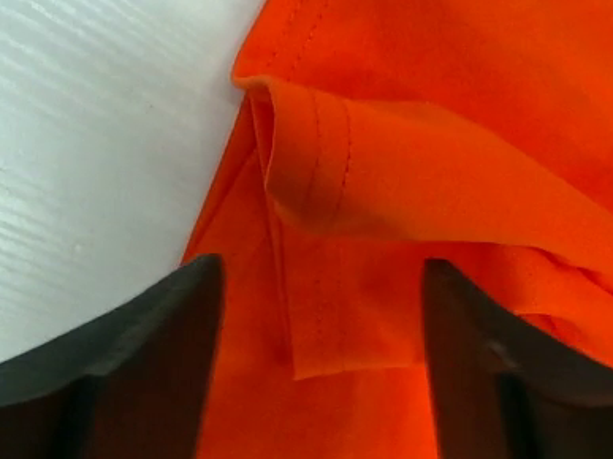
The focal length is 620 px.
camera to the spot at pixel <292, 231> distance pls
Approximately 18.0 cm.
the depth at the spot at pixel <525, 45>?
Estimated at 18.2 cm.
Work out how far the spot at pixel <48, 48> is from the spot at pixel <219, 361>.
Looks like 10.0 cm.
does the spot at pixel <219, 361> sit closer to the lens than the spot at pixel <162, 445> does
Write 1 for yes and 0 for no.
0
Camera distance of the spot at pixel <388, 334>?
Looks like 19.4 cm.
